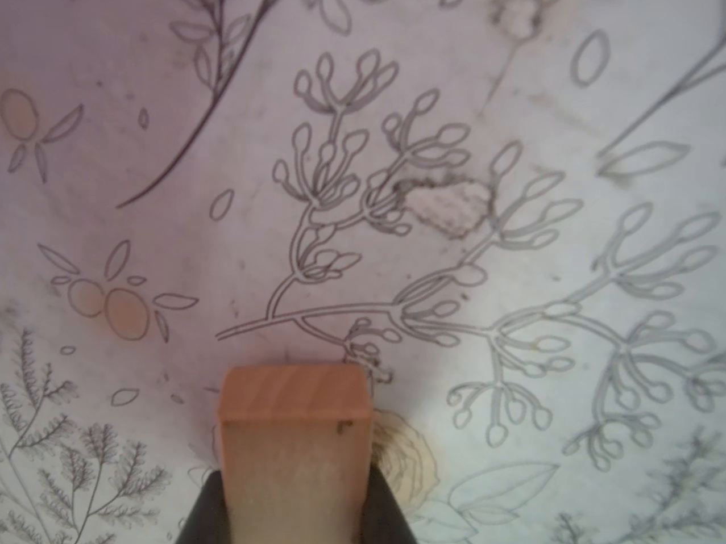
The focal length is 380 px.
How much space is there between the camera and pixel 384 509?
0.262ft

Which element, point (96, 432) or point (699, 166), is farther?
point (96, 432)

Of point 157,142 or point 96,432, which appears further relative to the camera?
point 96,432

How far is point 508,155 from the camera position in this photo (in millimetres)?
69

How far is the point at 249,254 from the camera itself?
75 millimetres

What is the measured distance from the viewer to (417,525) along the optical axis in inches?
4.14

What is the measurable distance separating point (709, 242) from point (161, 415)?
118 mm

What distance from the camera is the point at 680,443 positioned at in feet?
0.30

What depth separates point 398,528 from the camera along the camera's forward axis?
75mm

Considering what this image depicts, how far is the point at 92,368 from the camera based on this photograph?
87 mm

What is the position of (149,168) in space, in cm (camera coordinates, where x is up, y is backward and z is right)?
(1.9, -6.8, -4.1)

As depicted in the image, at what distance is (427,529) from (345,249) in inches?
3.05

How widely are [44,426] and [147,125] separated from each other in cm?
9.0

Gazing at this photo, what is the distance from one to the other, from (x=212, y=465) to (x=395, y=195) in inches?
3.28

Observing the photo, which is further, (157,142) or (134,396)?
(134,396)

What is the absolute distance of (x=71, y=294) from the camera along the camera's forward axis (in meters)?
0.08

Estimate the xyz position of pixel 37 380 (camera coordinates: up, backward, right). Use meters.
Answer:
(-0.027, -0.089, -0.087)

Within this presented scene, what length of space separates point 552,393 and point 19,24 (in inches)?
4.78

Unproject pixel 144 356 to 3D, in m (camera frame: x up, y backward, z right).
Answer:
(-0.019, -0.085, -0.053)

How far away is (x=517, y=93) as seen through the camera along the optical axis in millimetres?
65
